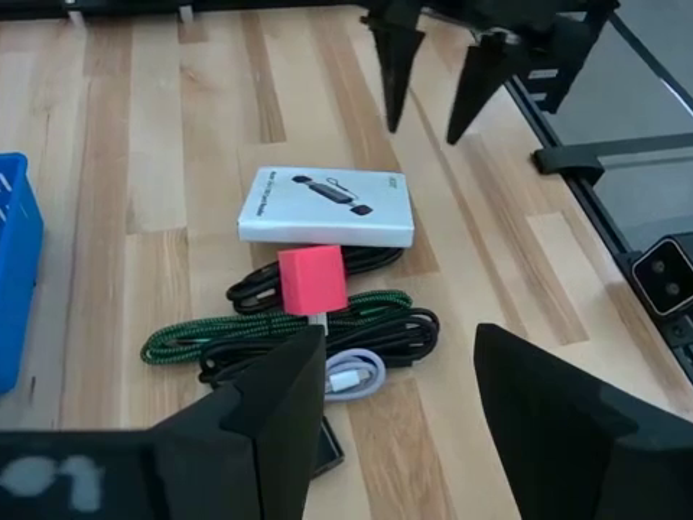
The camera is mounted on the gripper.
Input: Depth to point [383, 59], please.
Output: 32.2cm
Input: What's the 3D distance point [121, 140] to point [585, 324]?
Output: 39.6cm
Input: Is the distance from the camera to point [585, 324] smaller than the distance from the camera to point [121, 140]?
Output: yes
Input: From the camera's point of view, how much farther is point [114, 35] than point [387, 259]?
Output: 14.6cm
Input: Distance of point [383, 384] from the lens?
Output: 29.5cm
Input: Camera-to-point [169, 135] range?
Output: 40.8cm
